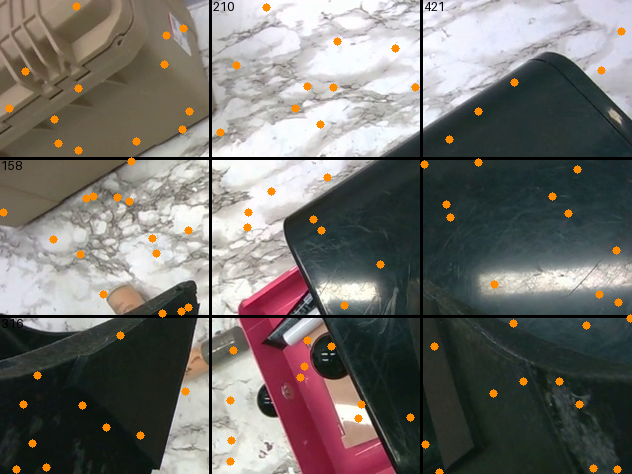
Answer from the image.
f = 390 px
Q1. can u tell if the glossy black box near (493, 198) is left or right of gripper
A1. right

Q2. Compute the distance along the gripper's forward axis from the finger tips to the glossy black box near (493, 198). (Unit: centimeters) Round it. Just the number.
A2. 7

